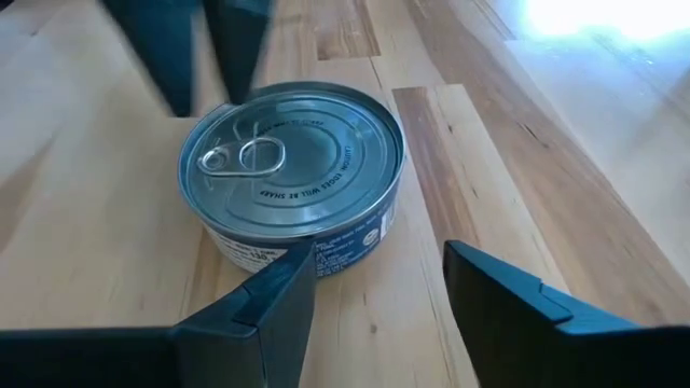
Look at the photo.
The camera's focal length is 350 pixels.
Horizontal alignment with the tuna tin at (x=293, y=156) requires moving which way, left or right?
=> In the photo, the tuna tin is found to the left of the gripper.
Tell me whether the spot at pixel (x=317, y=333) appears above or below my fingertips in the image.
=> In the image, the spot at pixel (x=317, y=333) is below the fingertips.
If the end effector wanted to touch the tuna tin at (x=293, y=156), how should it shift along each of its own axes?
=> Measured from the fingertips in the gripper's frame, the tuna tin at (x=293, y=156) lies 3.3 cm to the left, 2.3 cm up and 3.2 cm forward.
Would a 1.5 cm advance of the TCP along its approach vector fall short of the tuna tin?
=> yes
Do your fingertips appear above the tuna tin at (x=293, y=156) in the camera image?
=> No.
